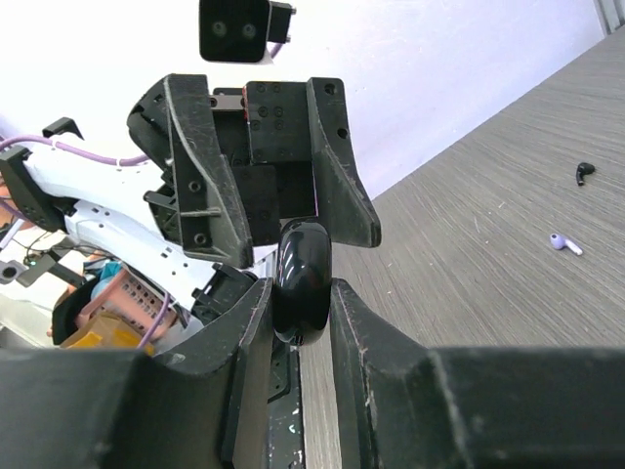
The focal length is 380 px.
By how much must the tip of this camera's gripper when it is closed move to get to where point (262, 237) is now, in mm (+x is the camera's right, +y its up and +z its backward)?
(-25, 18, -86)

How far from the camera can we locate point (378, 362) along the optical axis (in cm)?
6.8

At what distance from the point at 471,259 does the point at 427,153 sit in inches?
14.28

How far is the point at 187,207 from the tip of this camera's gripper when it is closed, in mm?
93

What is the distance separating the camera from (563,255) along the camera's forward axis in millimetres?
380

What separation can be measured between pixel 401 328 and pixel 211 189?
327 mm

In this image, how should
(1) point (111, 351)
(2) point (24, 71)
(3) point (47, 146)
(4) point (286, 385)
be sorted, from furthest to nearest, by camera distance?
(2) point (24, 71), (4) point (286, 385), (3) point (47, 146), (1) point (111, 351)

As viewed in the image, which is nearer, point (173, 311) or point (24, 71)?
point (24, 71)

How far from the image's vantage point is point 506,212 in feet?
1.575

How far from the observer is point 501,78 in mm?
706

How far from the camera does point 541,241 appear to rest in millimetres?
410

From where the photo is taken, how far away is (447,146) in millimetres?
759

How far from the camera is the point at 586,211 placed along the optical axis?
403mm

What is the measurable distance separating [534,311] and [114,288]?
2.561ft

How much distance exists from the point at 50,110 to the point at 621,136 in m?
0.851

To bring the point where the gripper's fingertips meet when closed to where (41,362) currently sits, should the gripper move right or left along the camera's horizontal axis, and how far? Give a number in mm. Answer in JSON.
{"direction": "left", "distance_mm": 21}

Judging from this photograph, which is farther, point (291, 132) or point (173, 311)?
point (173, 311)

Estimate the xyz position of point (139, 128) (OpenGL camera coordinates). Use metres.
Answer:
(-0.132, 0.087, -0.299)

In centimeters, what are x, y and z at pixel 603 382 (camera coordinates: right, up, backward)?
(2.5, -1.2, -3.2)

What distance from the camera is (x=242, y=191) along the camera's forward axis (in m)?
0.229

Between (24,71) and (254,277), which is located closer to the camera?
(254,277)

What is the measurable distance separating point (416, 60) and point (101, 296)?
0.789 m

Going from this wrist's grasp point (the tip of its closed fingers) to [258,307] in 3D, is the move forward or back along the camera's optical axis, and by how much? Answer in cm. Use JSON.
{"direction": "back", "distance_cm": 4.0}

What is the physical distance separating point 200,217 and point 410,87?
0.619 meters

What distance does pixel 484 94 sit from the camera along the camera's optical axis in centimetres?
71.7

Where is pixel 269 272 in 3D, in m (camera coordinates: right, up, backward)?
(-0.078, -0.068, -0.788)

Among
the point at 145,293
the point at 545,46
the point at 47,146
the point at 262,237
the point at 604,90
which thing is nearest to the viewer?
the point at 262,237
